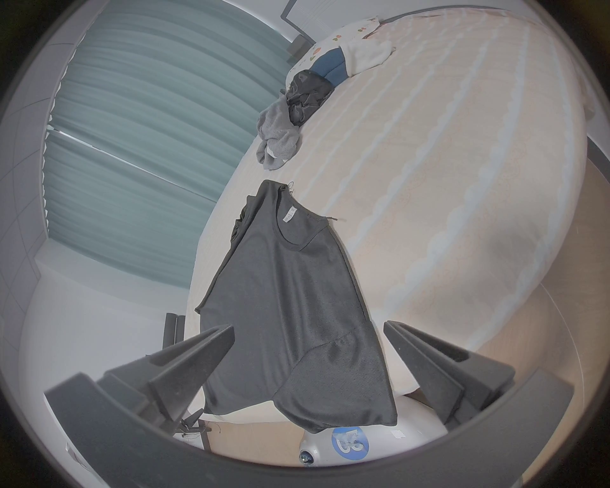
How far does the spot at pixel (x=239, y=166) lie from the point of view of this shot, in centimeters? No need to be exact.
around 109 centimeters

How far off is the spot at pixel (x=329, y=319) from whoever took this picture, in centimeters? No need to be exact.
around 17 centimeters

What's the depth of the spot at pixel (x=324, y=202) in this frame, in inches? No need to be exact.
around 10 inches

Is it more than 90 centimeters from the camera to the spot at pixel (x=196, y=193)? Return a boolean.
true

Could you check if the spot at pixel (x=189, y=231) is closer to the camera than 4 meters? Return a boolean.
true

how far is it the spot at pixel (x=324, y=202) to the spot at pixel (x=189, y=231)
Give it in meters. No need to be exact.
around 2.03 meters

